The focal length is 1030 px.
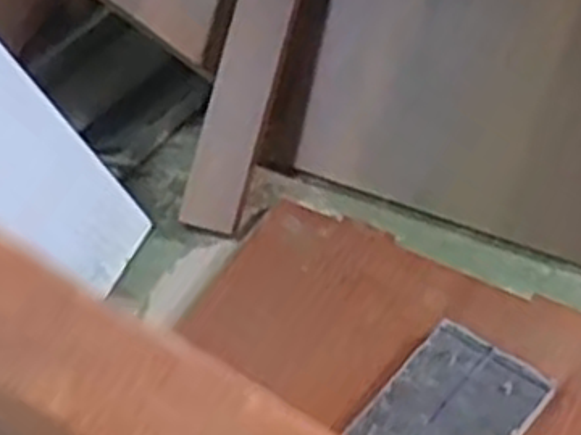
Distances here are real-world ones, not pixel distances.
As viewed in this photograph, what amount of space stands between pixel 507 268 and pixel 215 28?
1.078 feet

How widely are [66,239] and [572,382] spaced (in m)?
0.404

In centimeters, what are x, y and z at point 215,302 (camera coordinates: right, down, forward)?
(-6.2, 7.0, 84.1)

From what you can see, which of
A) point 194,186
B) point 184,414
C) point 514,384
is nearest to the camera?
point 184,414

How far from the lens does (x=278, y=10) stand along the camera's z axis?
92.8 centimetres

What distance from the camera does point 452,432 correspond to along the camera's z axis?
0.706 metres

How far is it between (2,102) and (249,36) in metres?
0.238

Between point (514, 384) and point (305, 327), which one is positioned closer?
point (514, 384)

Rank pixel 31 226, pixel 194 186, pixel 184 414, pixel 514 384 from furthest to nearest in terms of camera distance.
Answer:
pixel 194 186 > pixel 31 226 > pixel 514 384 > pixel 184 414

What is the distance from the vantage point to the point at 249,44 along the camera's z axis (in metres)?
0.924

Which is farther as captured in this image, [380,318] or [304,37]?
[304,37]

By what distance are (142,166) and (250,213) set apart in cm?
11.7

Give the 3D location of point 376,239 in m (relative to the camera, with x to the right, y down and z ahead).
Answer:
(0.070, 0.018, 0.835)

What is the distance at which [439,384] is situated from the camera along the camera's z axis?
2.408 ft

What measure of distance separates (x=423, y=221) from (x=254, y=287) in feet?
0.515

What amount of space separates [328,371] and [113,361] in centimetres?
52.7

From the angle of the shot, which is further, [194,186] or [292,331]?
[194,186]

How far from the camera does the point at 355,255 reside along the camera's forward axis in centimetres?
82.2

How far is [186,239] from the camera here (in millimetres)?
878

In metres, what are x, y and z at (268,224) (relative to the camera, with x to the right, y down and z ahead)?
(-0.018, 0.006, 0.868)

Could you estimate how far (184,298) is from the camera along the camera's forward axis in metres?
0.844

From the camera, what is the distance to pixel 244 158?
91.3cm

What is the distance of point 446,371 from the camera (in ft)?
2.429
